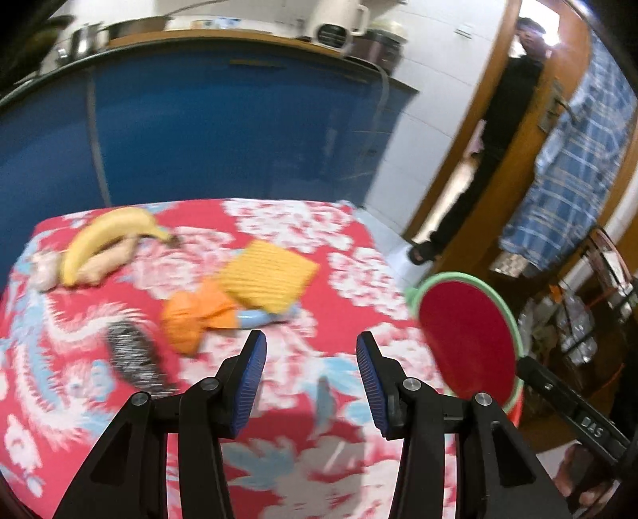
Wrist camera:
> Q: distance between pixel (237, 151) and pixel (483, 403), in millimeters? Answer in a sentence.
From pixel (237, 151) to pixel (483, 403) it is 651 millimeters.
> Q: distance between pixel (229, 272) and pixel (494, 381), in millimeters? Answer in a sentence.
From pixel (229, 272) to pixel (494, 381) it is 454 millimeters.
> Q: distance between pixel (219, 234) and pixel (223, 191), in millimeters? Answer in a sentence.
From pixel (219, 234) to pixel (223, 191) it is 395 millimeters.
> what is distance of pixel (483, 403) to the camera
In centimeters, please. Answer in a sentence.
Looking through the camera, pixel (483, 403) is about 6.0 centimeters away.
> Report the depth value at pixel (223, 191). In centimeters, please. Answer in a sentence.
The distance from the camera to pixel (223, 191) is 61.0 centimeters.
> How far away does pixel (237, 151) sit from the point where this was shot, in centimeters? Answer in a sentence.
The distance between the lens and pixel (237, 151) is 54.7 centimeters.
